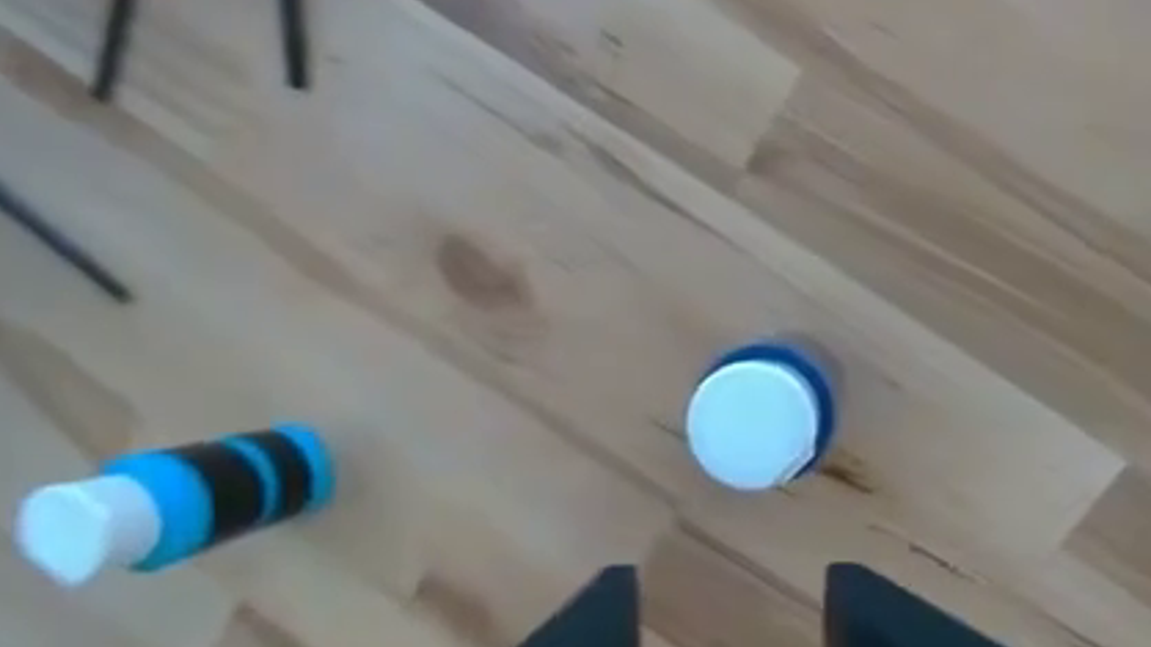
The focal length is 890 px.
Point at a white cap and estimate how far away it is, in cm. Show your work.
Location: (89, 521)
Endpoints: (70, 482), (103, 566)
Apparent span = sqrt((103 - 70)^2 + (566 - 482)^2) = 90 px
Physical span ≈ 2.4 cm
Distance = focal length * physical span / apparent span = 890 * 2.4 / 90 = 23.7 cm
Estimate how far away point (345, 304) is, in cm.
31.1
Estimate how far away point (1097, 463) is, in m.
0.266
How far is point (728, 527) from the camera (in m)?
0.294
